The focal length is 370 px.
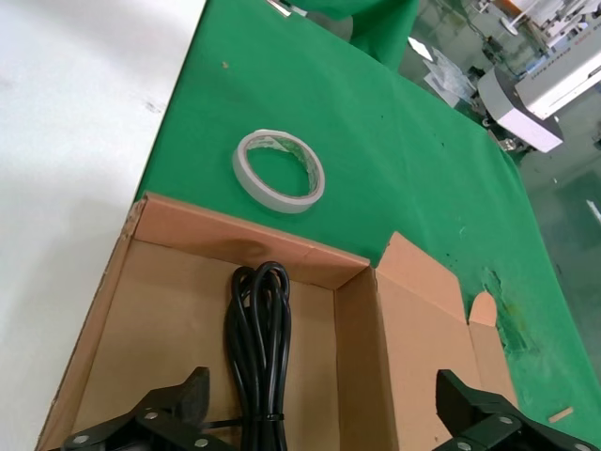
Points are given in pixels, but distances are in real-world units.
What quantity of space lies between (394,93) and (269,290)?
45.6cm

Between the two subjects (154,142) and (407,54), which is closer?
(154,142)

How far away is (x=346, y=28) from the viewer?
1.370 metres

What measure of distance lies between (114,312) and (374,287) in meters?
0.184

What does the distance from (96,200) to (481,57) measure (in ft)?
14.444

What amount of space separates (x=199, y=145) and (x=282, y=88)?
0.515 ft

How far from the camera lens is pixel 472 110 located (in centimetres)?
289.4

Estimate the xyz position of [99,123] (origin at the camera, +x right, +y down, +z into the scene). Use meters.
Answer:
(-0.161, -0.083, 0.289)

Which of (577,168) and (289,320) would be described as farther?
(577,168)

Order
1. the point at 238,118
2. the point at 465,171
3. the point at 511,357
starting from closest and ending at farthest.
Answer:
the point at 238,118 < the point at 511,357 < the point at 465,171

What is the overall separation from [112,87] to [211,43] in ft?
0.482

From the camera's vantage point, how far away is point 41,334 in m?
0.204

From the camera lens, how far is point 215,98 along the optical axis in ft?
1.227

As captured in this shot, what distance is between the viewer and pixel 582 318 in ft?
7.275

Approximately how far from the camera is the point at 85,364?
194 millimetres

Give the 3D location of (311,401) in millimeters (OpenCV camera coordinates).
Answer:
(6, 128, 270)

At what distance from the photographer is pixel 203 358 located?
245mm

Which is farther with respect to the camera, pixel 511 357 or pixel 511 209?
pixel 511 209

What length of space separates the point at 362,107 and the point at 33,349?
45.7cm

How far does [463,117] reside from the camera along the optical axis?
0.699 m

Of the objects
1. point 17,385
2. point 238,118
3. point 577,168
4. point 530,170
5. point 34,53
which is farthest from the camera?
point 577,168

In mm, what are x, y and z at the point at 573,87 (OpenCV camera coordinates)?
(1883, -974, 2528)

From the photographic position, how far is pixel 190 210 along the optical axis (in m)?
0.236
